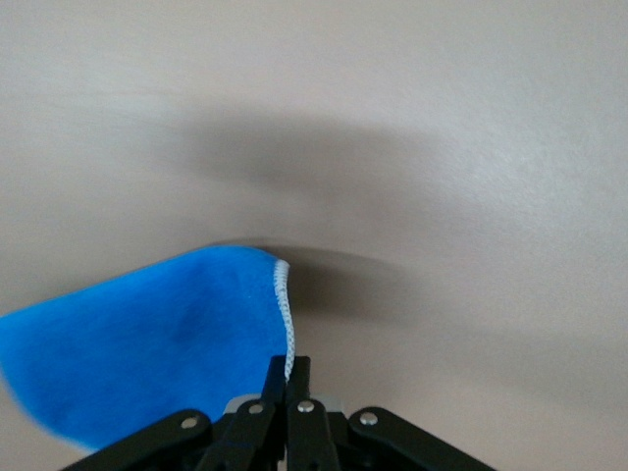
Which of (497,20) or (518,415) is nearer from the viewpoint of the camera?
(497,20)

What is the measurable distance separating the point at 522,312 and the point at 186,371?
206mm

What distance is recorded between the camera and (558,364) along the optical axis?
21.4 cm

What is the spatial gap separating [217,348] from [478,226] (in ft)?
0.558

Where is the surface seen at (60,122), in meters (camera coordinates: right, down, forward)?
(-0.160, -0.072, 0.235)

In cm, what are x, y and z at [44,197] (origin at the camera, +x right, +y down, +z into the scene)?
(-17.9, -2.6, 24.8)

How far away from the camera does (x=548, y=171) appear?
0.195 metres

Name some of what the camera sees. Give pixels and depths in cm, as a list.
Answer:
- cloth (147,353): 24.2 cm

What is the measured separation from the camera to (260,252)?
0.726ft

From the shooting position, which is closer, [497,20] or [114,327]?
[497,20]

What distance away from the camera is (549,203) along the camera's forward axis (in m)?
0.198

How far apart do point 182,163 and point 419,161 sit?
13.8 centimetres

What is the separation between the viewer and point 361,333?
0.754 ft

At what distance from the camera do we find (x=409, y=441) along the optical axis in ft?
0.323

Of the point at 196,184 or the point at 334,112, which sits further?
the point at 196,184

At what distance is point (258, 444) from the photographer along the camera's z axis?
97 mm

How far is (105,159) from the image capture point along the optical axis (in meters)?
0.235

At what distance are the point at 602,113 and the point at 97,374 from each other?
32.9 cm
